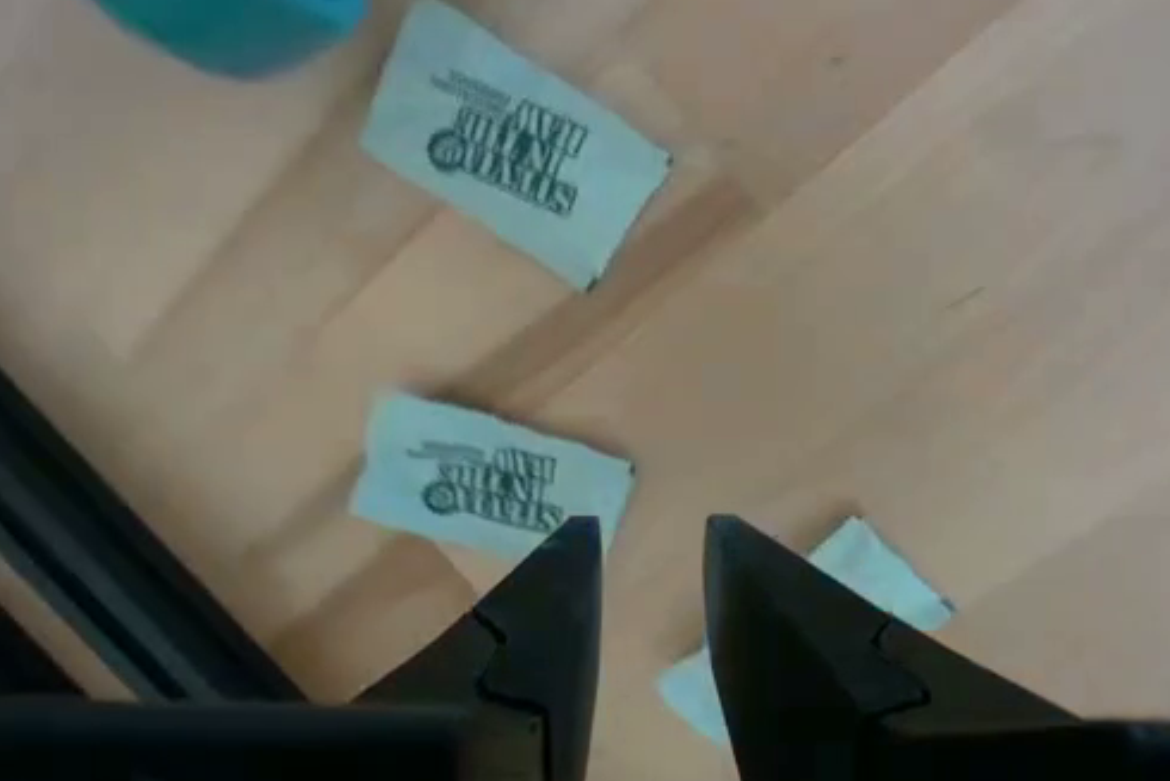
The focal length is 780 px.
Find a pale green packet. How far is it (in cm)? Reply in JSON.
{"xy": [488, 132], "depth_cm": 15.8}
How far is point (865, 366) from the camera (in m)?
0.157
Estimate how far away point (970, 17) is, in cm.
14.3
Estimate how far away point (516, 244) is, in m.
0.162
